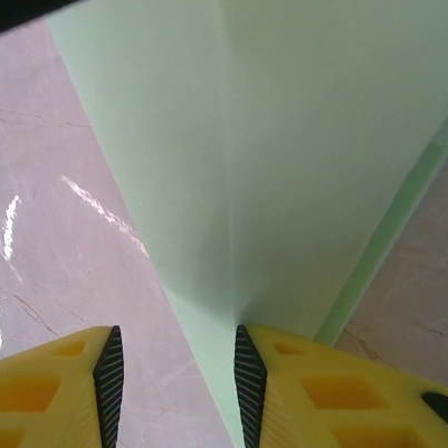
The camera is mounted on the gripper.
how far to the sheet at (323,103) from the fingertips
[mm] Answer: I estimate 57 mm.
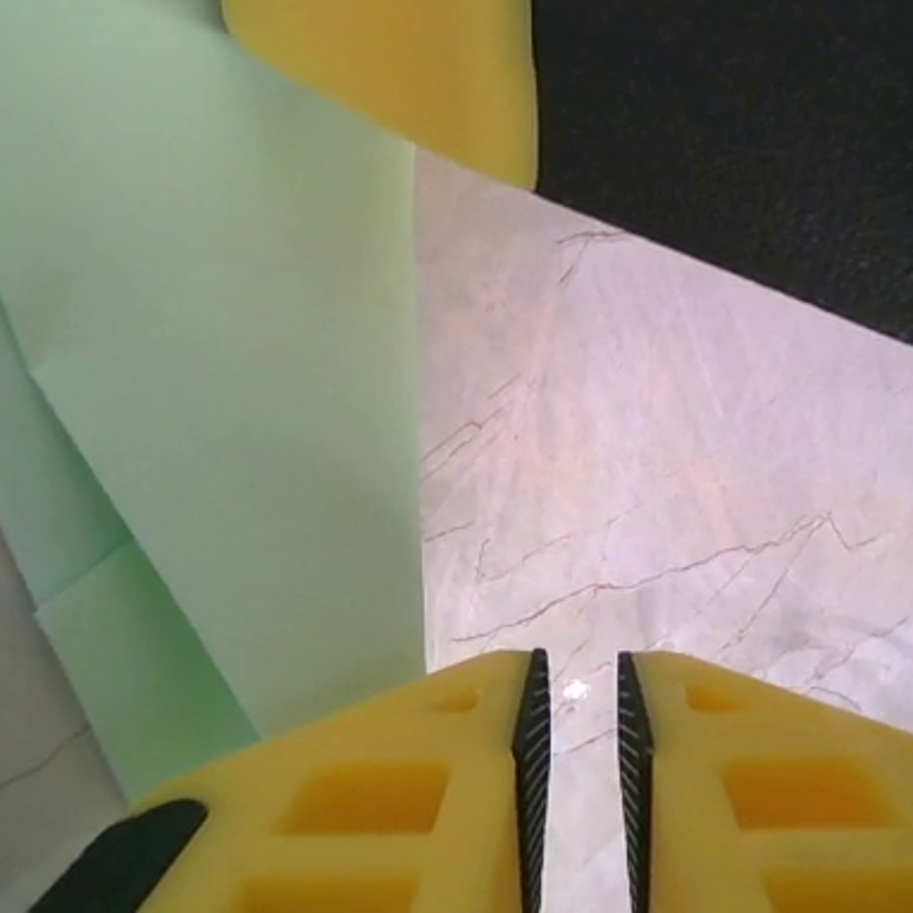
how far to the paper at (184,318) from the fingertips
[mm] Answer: I estimate 53 mm.
